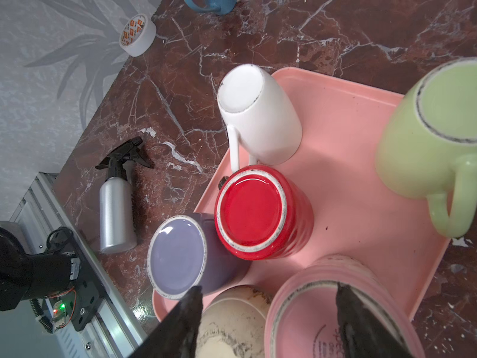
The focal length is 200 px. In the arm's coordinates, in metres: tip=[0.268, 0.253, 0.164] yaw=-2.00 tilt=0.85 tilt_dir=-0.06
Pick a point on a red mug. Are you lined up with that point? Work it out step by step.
Red mug: pixel (263, 209)
Spot straight below the gripper: (286, 283)
Offset right in the image: about -0.030 m
Offset up in the image: about 0.050 m
Image right, in the arm's axes = (cos(yaw), sin(yaw)) = (cos(-2.00), sin(-2.00)) = (-0.416, -0.909)
Image up, in the arm's axes = (-sin(yaw), cos(yaw)) = (0.909, -0.416)
Move = offset right * image right + offset up * image up = -0.030 * (-0.416, -0.909) + 0.050 * (0.909, -0.416) = (0.058, 0.006) m
Goal = tip + move = (0.268, 0.253) + (0.058, 0.006) = (0.326, 0.259) m
Length of the move = sqrt(0.058^2 + 0.006^2) = 0.058 m
Lined up (within 0.02 m)? 0.058 >= 0.02, so no
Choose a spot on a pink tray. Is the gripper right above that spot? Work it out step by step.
Pink tray: pixel (372, 225)
Spot straight below the gripper: (286, 283)
Offset right in the image: about 0.065 m
Offset up in the image: about 0.042 m
Image right, in the arm's axes = (cos(yaw), sin(yaw)) = (cos(-2.00), sin(-2.00)) = (-0.416, -0.909)
Image up, in the arm's axes = (-sin(yaw), cos(yaw)) = (0.909, -0.416)
Move = offset right * image right + offset up * image up = 0.065 * (-0.416, -0.909) + 0.042 * (0.909, -0.416) = (0.011, -0.077) m
Goal = tip + move = (0.268, 0.253) + (0.011, -0.077) = (0.279, 0.176) m
Length of the move = sqrt(0.011^2 + (-0.077)^2) = 0.078 m
Lined up (within 0.02 m)? 0.078 >= 0.02, so no
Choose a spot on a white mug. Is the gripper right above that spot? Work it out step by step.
White mug: pixel (259, 115)
Spot straight below the gripper: (286, 283)
Offset right in the image: about -0.029 m
Offset up in the image: about 0.135 m
Image right, in the arm's axes = (cos(yaw), sin(yaw)) = (cos(-2.00), sin(-2.00)) = (-0.416, -0.909)
Image up, in the arm's axes = (-sin(yaw), cos(yaw)) = (0.909, -0.416)
Move = offset right * image right + offset up * image up = -0.029 * (-0.416, -0.909) + 0.135 * (0.909, -0.416) = (0.135, -0.030) m
Goal = tip + move = (0.268, 0.253) + (0.135, -0.030) = (0.403, 0.223) m
Length of the move = sqrt(0.135^2 + (-0.030)^2) = 0.138 m
Lined up (within 0.02 m)? 0.138 >= 0.02, so no
